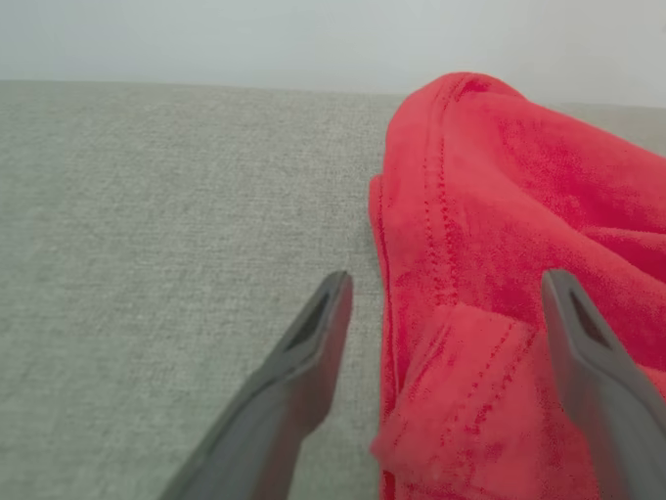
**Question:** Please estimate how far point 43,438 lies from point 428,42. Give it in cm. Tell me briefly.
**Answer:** Somewhere around 35.2 cm.

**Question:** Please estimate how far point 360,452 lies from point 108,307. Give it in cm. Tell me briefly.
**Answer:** Somewhere around 7.9 cm.

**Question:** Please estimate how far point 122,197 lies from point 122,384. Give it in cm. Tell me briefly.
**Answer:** Somewhere around 7.6 cm.

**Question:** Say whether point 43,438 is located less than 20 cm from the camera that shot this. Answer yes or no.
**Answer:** Yes.

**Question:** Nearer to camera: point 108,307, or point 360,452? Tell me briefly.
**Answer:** Point 360,452 is nearer.

